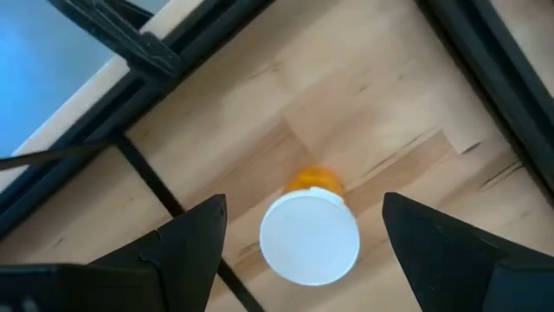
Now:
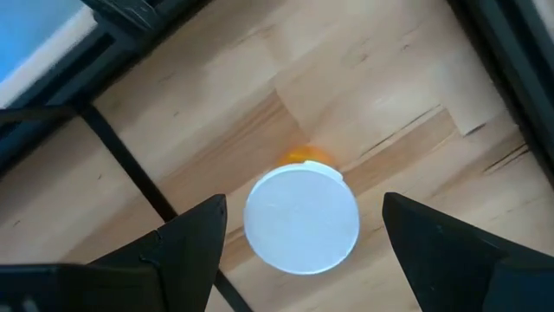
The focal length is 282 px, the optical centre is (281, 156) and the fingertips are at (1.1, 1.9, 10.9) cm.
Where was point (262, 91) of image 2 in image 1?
[273, 119]
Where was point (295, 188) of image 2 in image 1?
[303, 211]
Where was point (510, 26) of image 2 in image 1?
[493, 59]
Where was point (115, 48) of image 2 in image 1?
[145, 89]
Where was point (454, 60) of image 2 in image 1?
[447, 87]
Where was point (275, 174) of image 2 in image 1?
[286, 200]
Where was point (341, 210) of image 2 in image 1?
[343, 229]
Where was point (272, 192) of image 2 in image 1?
[283, 215]
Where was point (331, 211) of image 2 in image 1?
[334, 230]
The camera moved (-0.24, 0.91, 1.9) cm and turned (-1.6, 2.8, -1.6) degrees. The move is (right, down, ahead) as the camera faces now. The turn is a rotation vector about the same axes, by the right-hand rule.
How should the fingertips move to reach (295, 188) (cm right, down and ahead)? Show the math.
Same point in image 1: (303, 211)
Lens distortion: small
With the camera's turn undone = (303, 211) rotated by (1.6, -2.8, 1.6) degrees = (288, 203)
Parallax in y = 203 - 188 = 15 px
Pixels from centre = 203 - 156 = 47 px
Depth = (focal length * move down - pixels from centre * move ahead) / parallax = (282 * 0.91 - 47 * 1.9) / 15 = (256.62 - 89.3) / 15 = 167.32 / 15 = 11.2 cm
Right of the camera = (x - centre x) * depth / focal length = (295 - 281) * 11.2 / 282 = 0.6 cm
Down from the camera = (y - centre y) * depth / focal length = (188 - 156) * 11.2 / 282 = 1.3 cm
Offset = (right, down, depth) - fingertips = (0.6, 1.3, 11.2) - (1.1, 1.9, 10.9) = (-0.5, -0.6, 0.3) cm
Is that point where the fingertips would close? yes
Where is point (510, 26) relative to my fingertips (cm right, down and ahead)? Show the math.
Same point in image 1: (493, 59)
Lens distortion: small
With the camera's turn undone = (493, 59) rotated by (1.6, -2.8, 1.6) degrees = (477, 59)
Parallax in x = 477 - 510 = -33 px
Pixels from centre = 477 - 281 = 196 px
Depth = (focal length * move right - pixels from centre * move ahead) / parallax = (282 * (-0.24) - 196 * 1.9) / (-33) = (-67.68 - 372.4) / (-33) = -440.08 / (-33) = 13.3 cm
Right of the camera ≈ 11.0 cm
Down from the camera ≈ -6.2 cm
Offset = (right, down, depth) - fingertips = (11.0, -6.2, 13.3) - (1.1, 1.9, 10.9) = (9.9, -8.1, 2.4) cm
Is that point where the fingertips would close? no
